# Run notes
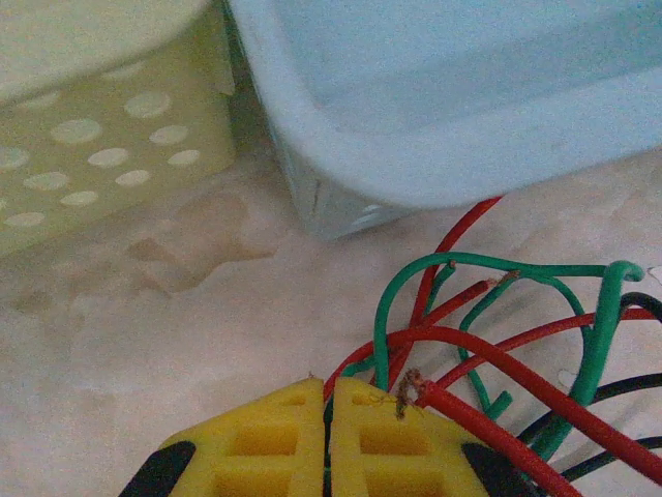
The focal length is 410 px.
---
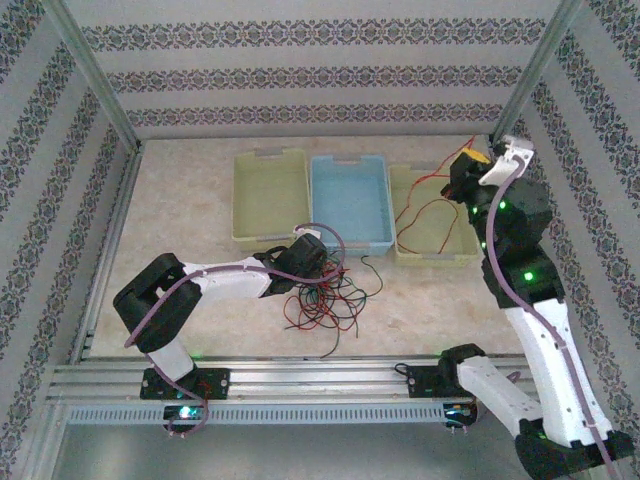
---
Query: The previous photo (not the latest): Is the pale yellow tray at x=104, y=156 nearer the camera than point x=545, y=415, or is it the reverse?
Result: The pale yellow tray at x=104, y=156.
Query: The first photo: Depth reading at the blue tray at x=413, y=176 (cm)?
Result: 4.9 cm.
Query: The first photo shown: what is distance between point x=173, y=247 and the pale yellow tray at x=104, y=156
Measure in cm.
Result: 4.2 cm.
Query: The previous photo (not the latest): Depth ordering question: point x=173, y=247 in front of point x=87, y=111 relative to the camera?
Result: No.
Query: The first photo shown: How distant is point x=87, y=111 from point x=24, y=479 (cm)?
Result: 10.7 cm.
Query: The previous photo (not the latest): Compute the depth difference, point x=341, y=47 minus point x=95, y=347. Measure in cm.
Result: 2.1 cm.
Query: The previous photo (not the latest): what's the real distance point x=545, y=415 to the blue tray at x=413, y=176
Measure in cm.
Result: 11.3 cm.
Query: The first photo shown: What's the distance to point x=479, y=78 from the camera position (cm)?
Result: 14.6 cm.
